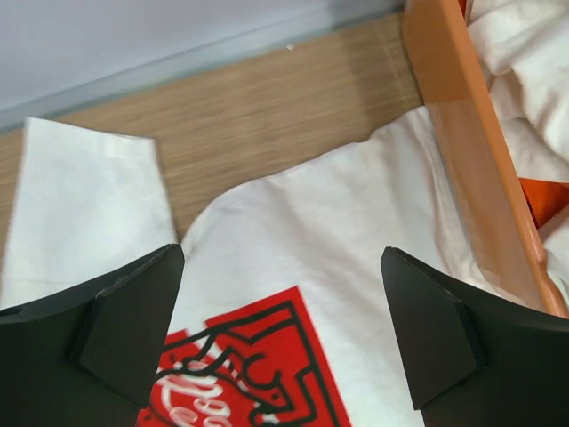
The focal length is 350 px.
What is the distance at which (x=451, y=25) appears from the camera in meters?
0.212

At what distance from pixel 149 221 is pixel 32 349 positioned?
14.39 inches

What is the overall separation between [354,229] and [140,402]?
0.968ft

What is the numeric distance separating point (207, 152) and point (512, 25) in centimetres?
30.3

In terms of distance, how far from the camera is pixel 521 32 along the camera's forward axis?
0.228m

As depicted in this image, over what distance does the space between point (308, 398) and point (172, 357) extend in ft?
0.520

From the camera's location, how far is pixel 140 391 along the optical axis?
109 millimetres

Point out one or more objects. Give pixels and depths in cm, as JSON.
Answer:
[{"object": "orange tub", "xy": [462, 151], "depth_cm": 27.4}]

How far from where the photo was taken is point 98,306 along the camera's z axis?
84 mm

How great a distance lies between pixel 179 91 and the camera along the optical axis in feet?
1.356

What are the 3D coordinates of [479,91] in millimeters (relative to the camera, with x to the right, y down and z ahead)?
(116, -73, 207)

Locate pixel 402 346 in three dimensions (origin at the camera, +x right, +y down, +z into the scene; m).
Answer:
(0.042, 0.048, 0.125)

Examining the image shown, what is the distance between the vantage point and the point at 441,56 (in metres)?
0.249

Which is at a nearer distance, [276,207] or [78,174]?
[276,207]

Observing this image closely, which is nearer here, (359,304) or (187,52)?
(359,304)

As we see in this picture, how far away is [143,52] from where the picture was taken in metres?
0.393

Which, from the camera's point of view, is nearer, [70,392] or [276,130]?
[70,392]

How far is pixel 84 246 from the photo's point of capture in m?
0.421
